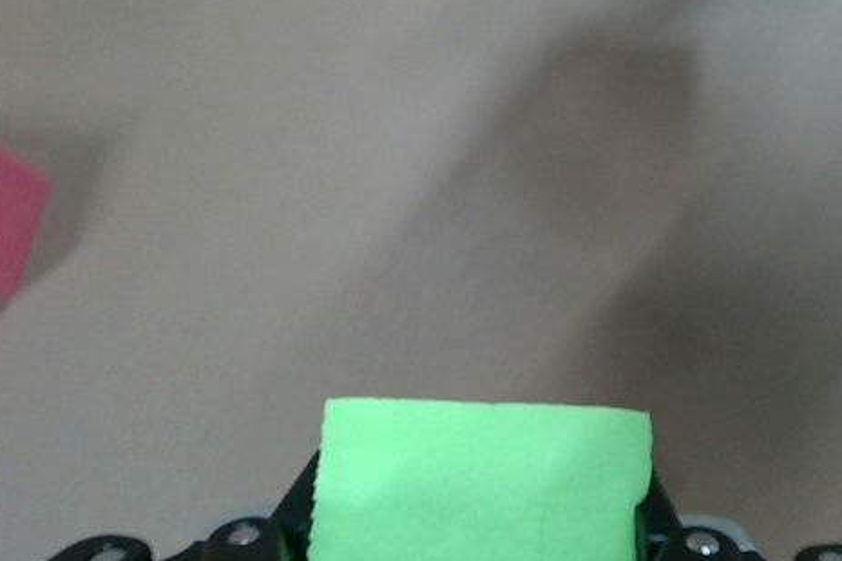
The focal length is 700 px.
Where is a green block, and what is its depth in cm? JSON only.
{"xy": [473, 529], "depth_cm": 11.9}
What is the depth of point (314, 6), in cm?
38.1
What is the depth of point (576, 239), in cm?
35.7
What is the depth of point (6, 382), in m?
0.316
